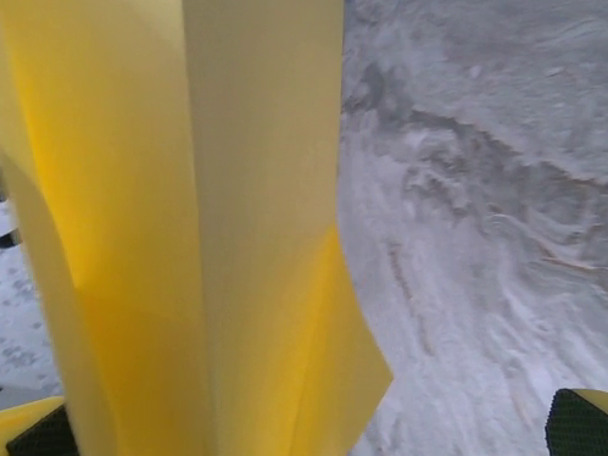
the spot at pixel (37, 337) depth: 69 centimeters.
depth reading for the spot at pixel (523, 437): 23 centimeters.
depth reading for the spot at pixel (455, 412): 29 centimeters.
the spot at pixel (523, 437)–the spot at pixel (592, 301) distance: 8 centimeters.
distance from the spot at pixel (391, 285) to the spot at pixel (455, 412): 13 centimeters.
